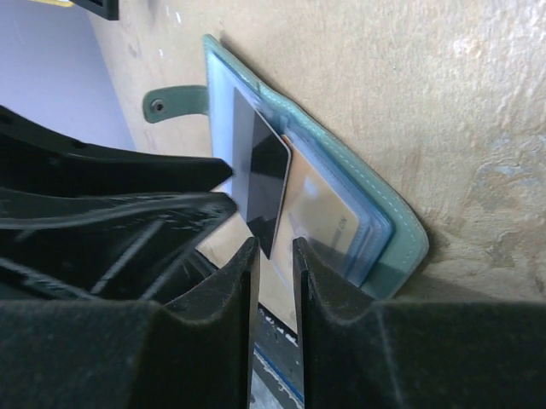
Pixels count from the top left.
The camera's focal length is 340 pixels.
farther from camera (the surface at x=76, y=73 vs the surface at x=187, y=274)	surface at x=76, y=73
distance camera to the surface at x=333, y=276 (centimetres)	9.8
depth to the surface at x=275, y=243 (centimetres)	19.2
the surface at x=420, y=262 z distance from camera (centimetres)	10.7
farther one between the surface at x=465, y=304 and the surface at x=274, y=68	surface at x=274, y=68
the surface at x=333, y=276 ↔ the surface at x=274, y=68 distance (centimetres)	9.7
